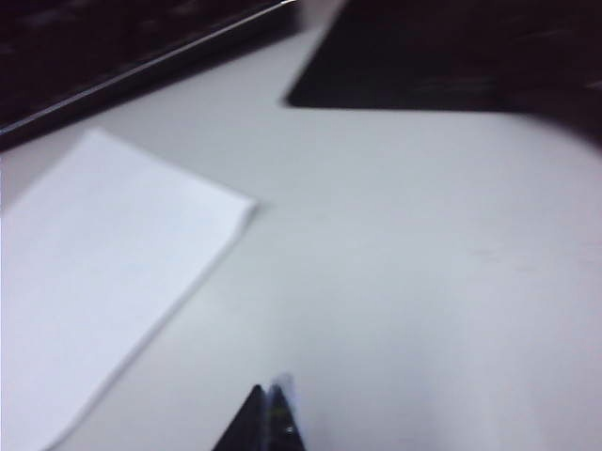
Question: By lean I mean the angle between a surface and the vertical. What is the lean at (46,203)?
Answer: around 89°

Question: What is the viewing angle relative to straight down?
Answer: around 42°

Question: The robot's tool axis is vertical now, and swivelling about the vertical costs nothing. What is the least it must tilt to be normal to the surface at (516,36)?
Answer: around 9°

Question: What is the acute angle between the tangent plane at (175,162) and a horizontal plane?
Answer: around 0°

